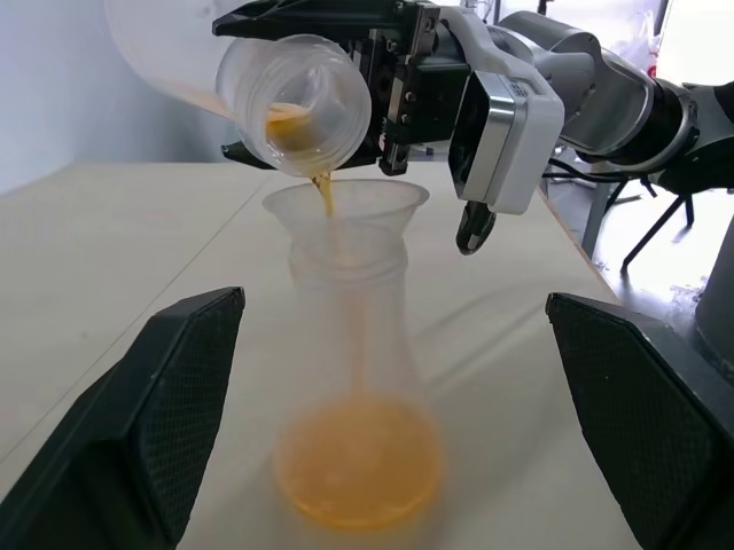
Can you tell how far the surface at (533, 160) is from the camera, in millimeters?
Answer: 130 mm
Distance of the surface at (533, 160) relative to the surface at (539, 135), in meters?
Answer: 0.007 m
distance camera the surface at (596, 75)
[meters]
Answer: 0.244 m
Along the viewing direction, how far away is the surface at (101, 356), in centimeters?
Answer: 31.6 cm
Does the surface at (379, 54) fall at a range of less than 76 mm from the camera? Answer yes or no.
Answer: no
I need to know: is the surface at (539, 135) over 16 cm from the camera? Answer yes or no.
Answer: no
